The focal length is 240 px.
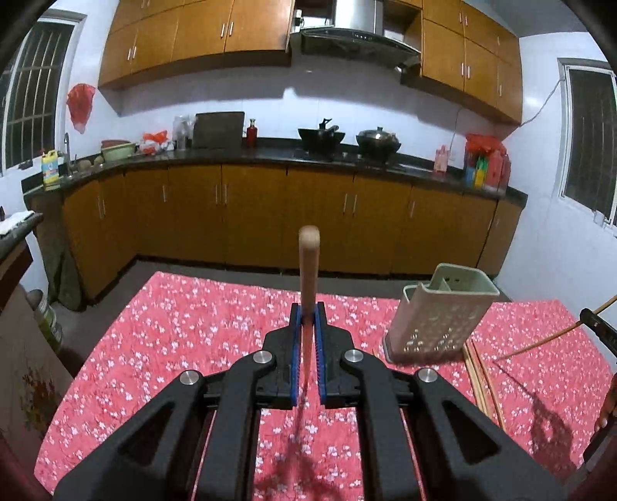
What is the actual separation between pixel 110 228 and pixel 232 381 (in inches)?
65.72

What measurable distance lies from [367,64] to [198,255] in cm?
194.1

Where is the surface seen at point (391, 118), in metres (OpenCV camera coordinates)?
(0.677, -1.060, 1.625)

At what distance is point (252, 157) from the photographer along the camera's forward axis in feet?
4.11

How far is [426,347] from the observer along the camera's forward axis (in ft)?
0.97

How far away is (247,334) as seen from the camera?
1.112ft

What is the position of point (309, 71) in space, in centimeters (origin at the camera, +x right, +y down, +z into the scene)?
(1.5, -137.3, 145.6)

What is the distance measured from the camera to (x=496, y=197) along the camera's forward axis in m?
1.34

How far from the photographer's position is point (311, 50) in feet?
4.24

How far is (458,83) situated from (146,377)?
2117 mm

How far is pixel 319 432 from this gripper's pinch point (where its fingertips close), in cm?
19.1

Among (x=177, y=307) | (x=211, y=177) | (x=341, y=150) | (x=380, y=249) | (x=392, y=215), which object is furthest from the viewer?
(x=341, y=150)

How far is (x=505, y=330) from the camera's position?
36.6 cm

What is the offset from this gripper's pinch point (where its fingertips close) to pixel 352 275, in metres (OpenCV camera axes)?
(0.316, 0.142, 1.528)

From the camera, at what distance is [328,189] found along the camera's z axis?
1.33m

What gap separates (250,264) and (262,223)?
1.024 feet

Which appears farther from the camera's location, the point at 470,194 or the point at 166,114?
the point at 166,114

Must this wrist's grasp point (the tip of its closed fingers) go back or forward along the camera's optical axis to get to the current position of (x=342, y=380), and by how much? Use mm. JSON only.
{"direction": "back", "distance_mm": 65}

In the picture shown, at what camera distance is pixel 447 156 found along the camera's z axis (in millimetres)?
1670

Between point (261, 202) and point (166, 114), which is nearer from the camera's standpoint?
point (261, 202)

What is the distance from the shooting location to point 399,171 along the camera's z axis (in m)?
1.34

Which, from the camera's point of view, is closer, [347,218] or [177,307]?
[177,307]

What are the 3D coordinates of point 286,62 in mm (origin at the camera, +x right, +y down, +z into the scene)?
(-157, -1360, 1325)

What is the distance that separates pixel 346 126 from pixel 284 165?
30.29 inches

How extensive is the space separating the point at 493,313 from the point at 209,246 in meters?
1.52

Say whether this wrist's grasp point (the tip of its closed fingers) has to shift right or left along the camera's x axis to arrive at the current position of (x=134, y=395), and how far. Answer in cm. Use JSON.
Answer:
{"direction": "left", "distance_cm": 22.1}

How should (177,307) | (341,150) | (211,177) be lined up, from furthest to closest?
(341,150) > (211,177) > (177,307)
